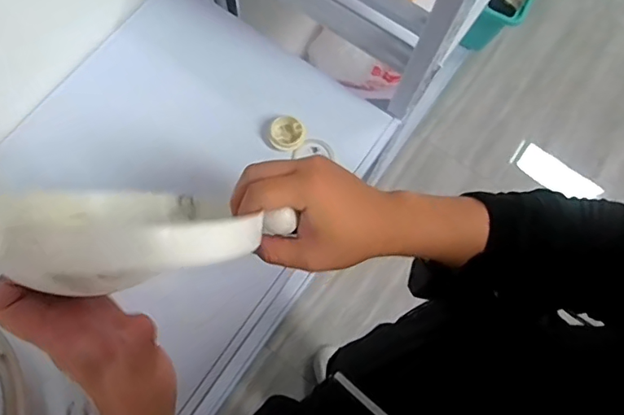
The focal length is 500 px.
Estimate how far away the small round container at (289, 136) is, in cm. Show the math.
Edge pixels: (266, 133), (306, 133)
Physical size ~ 5.2 cm
Size in pixels = 306 - 266 = 40 px
Depth = focal length * physical size / size in pixels = 500 * 5.2 / 40 = 65.0 cm
